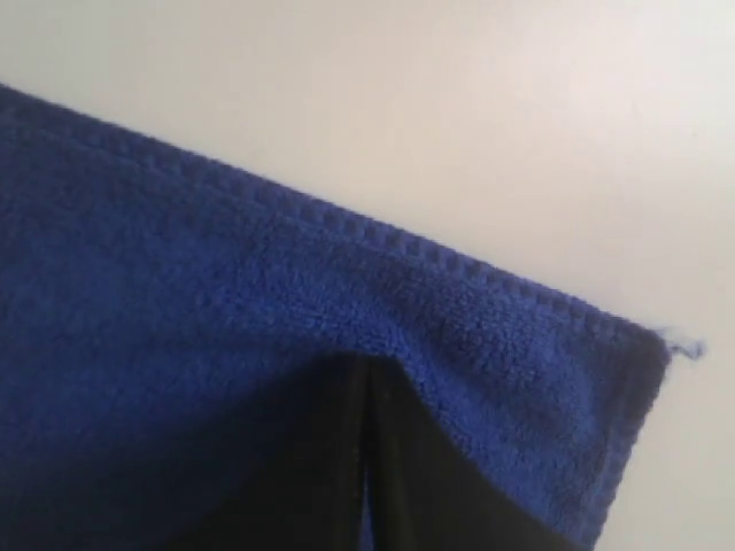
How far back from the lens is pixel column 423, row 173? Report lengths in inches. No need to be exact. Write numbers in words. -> Five inches.
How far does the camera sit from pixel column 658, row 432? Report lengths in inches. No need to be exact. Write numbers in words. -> Six inches.
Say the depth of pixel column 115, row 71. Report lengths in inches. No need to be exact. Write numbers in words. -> Four inches.
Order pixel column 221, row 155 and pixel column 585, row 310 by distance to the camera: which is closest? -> Pixel column 221, row 155.
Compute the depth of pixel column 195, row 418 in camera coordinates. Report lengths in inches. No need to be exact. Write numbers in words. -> Four inches.
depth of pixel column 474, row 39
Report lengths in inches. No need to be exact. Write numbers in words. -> Five inches.
